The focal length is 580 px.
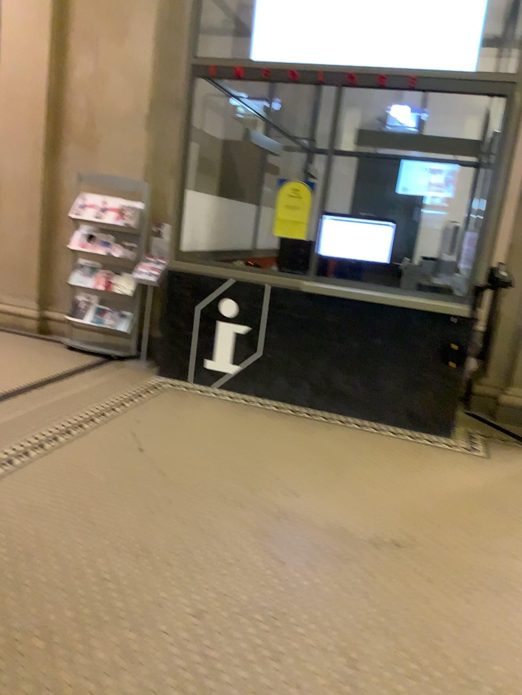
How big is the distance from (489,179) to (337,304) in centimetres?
134

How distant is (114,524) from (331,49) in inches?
151

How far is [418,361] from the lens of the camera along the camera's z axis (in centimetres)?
421

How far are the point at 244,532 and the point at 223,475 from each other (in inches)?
23.5

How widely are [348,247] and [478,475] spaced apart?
6.28 feet

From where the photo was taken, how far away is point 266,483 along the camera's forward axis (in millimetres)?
3160

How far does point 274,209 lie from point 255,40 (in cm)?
142

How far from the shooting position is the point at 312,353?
4.45 metres

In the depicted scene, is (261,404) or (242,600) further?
(261,404)

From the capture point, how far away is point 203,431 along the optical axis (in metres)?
3.81

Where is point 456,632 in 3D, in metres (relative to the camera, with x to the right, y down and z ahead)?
(0.73, 1.08, 2.12)

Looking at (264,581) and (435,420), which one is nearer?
(264,581)

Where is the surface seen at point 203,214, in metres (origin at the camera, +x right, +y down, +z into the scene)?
(-0.48, -1.08, 4.97)

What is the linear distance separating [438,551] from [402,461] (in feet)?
3.52

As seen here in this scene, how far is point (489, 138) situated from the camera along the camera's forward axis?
3934 millimetres

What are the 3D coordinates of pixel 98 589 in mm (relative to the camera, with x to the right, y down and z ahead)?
(-596, 917, 2117)

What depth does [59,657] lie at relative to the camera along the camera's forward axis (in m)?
1.77

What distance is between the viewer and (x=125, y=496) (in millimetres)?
2807

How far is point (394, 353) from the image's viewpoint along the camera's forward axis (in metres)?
4.26

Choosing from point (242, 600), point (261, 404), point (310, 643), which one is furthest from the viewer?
point (261, 404)

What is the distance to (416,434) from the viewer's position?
4.24m

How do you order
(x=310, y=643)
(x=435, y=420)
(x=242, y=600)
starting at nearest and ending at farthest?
(x=310, y=643) < (x=242, y=600) < (x=435, y=420)

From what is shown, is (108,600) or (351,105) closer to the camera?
(108,600)
